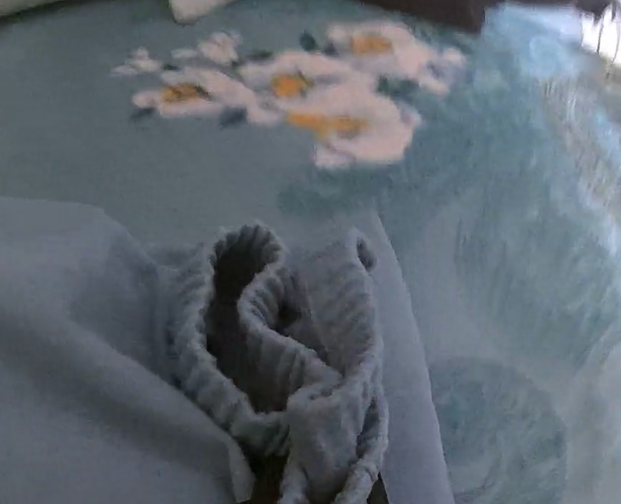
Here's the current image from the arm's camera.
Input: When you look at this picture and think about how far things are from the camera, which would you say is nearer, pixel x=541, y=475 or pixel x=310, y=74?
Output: Pixel x=541, y=475
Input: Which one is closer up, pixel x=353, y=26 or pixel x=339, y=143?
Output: Pixel x=339, y=143
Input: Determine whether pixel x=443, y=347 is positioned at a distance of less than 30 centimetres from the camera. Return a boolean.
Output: True
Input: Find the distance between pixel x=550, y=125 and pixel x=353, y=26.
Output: Around 16.1 centimetres
